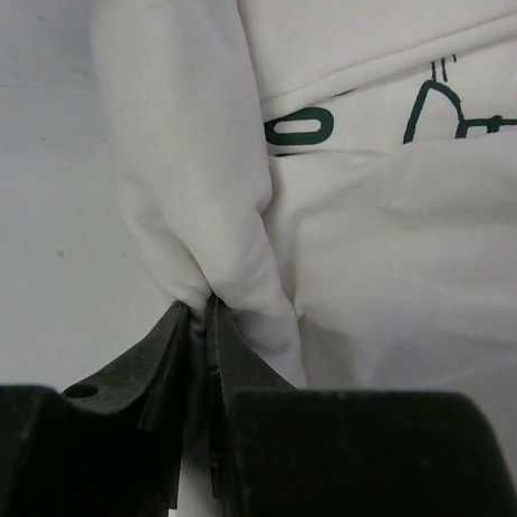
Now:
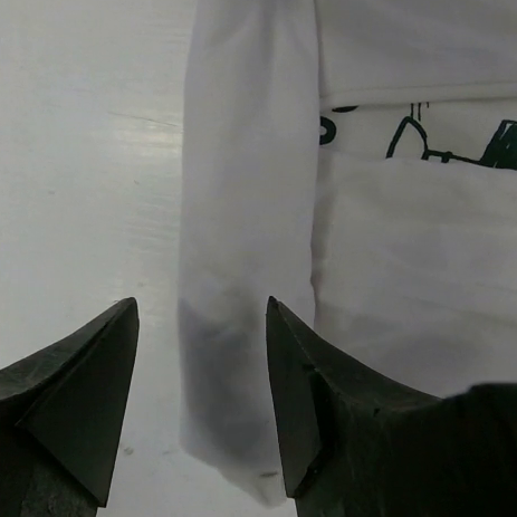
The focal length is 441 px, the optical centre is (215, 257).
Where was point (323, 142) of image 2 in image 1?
moved
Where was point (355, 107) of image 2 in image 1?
moved
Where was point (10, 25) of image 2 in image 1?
out of view
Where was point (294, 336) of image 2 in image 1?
on the gripper
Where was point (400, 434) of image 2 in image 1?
on the gripper
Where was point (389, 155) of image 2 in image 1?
moved
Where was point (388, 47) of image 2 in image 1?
out of view
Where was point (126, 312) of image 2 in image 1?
on the gripper
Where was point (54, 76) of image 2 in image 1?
out of view
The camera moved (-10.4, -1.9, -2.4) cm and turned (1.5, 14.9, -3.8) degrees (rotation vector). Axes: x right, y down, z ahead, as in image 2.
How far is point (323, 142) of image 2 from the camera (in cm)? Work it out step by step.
Same point in image 1: it moved, so can't triangulate
Estimated depth ~ 17.5 cm
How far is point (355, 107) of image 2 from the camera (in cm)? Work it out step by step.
Same point in image 1: it moved, so can't triangulate
Estimated depth ~ 17.1 cm
